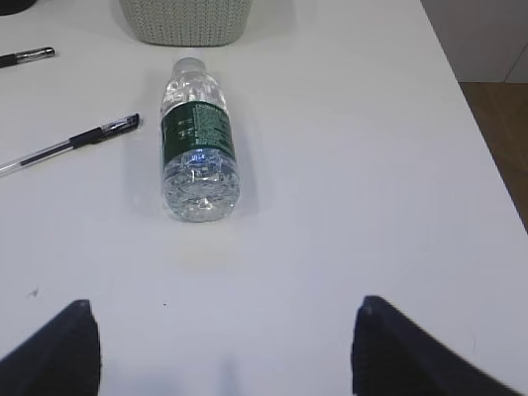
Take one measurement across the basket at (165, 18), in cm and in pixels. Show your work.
Physical size ≈ 12.7 cm
Opposite edges: (126, 18), (247, 18)
Size in the image = 247 - 126 = 121 px
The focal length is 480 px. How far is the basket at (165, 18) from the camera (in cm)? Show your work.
Distance from the camera = focal length · physical size / size in the image = 480 · 12.7 / 121 = 50.4 cm
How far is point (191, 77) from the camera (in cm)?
42.5
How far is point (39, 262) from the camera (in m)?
0.368
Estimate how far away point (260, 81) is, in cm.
50.4
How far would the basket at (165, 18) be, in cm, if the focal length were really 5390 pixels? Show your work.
Distance from the camera = focal length · physical size / size in the image = 5390 · 12.7 / 121 = 565.7 cm
